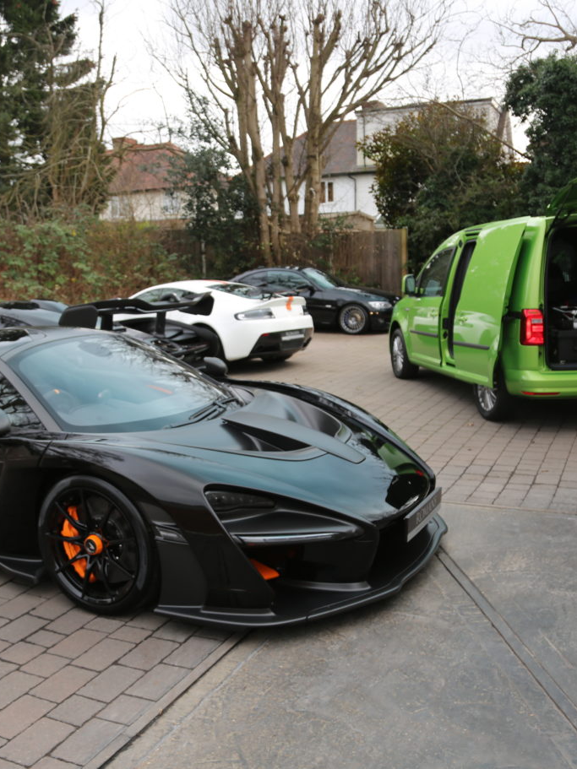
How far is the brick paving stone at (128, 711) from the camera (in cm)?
291.6
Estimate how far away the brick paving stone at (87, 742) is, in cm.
272.1
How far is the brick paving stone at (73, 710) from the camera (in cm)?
292.4
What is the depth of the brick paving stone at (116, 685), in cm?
310.2
